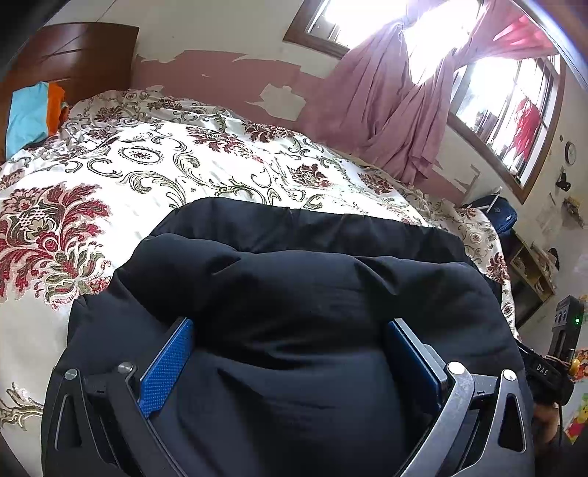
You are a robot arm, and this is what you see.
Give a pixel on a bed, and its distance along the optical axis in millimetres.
(110, 173), 198 mm
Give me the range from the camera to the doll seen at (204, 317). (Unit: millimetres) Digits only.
no doll visible
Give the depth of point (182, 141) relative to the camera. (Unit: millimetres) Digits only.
339
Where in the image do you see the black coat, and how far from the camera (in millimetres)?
(301, 294), 102 mm
